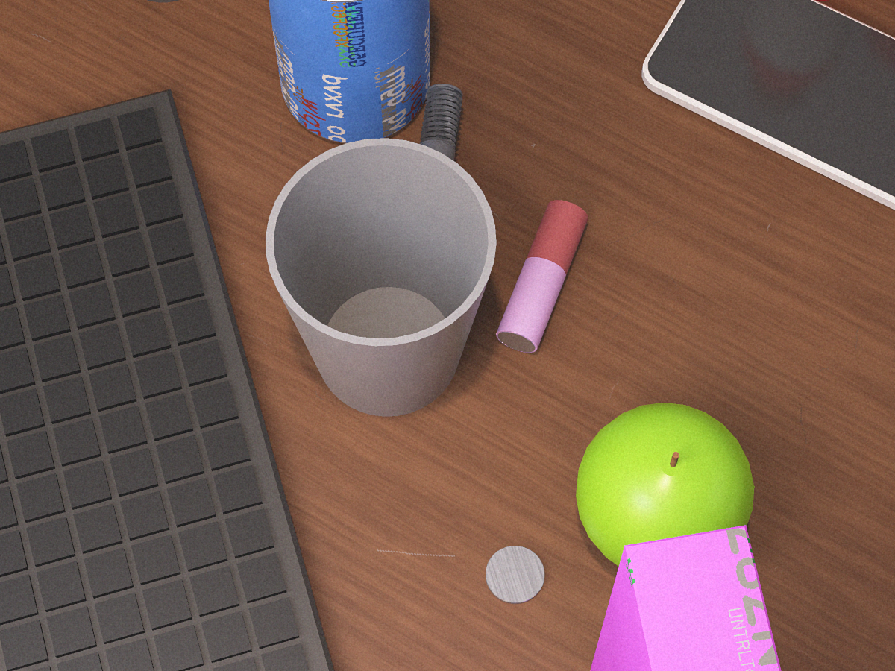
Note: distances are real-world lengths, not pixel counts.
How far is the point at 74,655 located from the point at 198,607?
51 mm

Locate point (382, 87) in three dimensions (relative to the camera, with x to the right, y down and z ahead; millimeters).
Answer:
(-27, -103, 845)

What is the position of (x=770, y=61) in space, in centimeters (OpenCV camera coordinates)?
(14.3, -12.1, 89.6)

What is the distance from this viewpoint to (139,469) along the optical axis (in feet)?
2.661

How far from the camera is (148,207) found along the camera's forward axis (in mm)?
857

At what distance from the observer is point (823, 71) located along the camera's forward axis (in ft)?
2.932

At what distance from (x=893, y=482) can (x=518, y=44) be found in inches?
10.06

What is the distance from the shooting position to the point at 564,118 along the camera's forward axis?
89.4cm

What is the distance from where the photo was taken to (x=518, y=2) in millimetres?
917

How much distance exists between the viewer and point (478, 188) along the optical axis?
76.2cm

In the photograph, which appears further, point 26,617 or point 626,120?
point 626,120

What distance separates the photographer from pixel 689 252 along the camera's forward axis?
868mm

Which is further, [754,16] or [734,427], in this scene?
[754,16]

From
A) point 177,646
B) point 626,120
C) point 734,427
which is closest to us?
point 177,646

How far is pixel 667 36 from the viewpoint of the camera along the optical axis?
2.955ft

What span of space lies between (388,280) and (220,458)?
0.106m

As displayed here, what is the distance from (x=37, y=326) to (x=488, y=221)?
204mm
